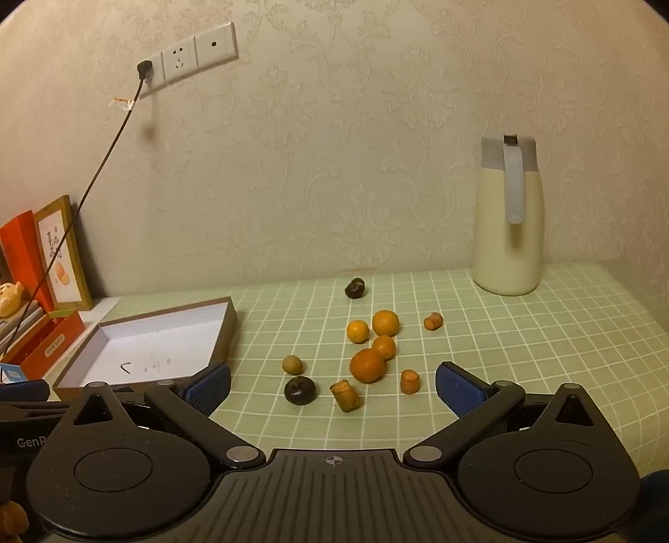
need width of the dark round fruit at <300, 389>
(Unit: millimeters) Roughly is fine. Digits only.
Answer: 39
